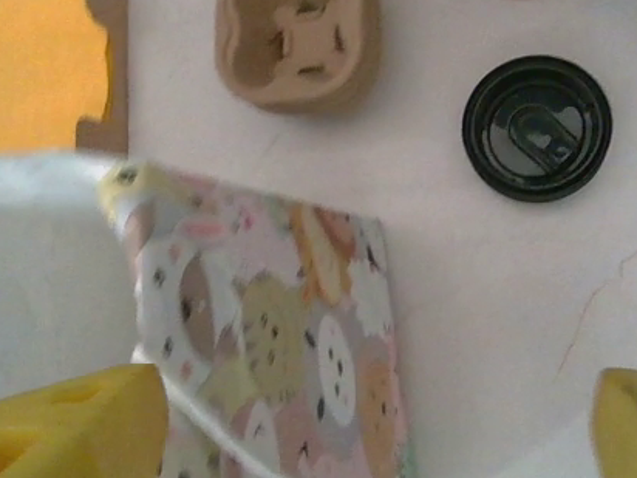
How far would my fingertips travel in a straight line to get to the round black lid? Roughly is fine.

approximately 323 mm

